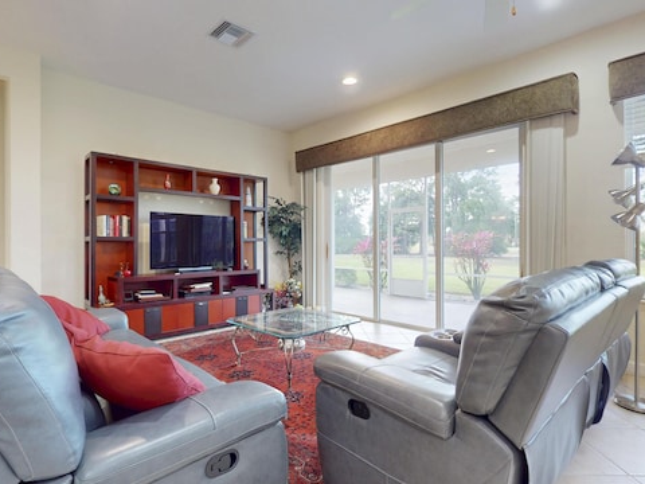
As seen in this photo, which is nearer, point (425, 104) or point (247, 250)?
point (425, 104)

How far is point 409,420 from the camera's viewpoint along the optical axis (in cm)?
131

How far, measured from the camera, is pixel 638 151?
3.14 m

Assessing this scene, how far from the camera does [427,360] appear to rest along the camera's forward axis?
1.92m

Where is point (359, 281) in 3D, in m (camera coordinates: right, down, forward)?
(0.51, 0.57, 5.23)

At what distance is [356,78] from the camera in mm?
3961

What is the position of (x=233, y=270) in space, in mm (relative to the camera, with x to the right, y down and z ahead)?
(-1192, 384, 4707)

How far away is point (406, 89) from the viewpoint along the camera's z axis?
4.26 meters

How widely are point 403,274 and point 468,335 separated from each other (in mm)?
3696

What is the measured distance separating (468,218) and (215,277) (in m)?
3.07

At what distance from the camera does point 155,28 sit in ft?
9.55

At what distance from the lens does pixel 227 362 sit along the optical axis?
312 cm

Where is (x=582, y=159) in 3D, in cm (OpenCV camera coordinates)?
(223, -71, 325)

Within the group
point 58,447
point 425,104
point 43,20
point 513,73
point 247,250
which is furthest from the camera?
point 247,250

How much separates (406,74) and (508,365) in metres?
3.49

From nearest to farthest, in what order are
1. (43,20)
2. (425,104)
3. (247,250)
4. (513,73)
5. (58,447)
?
(58,447)
(43,20)
(513,73)
(425,104)
(247,250)

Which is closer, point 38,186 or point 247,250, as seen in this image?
point 38,186

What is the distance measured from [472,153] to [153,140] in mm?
3722

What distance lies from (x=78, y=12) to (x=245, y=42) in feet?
4.21

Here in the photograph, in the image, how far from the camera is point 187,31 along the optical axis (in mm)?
2972

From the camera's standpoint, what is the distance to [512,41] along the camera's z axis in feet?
10.8

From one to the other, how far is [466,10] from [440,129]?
1300 millimetres

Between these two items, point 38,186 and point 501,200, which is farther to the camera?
point 501,200
